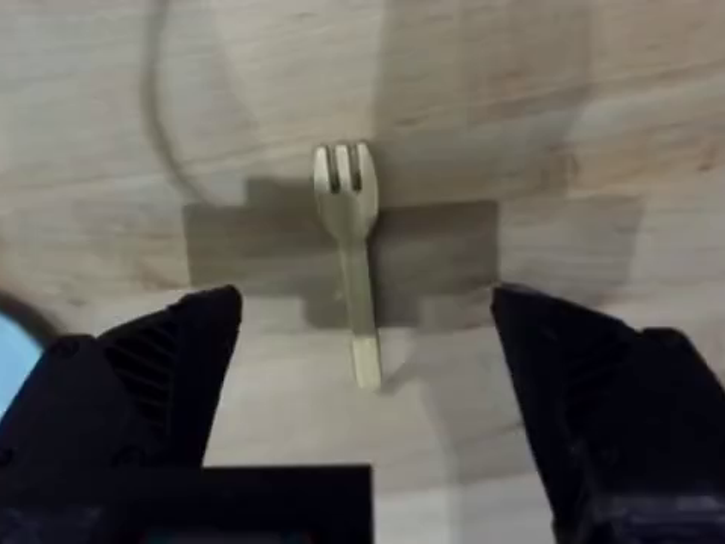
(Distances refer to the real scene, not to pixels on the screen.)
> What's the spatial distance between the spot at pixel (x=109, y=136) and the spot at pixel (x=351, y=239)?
around 10.3 centimeters
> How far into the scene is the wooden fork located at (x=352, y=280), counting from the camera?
around 23.7 centimeters
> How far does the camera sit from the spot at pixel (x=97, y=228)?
around 23.0 centimeters
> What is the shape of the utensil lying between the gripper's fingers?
It has a long, narrow handle that widens into a rounded head with three short prongs.
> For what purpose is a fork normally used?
Picking up and eating food.
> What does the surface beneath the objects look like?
It is a light-coloured surface with a wood-grain appearance.
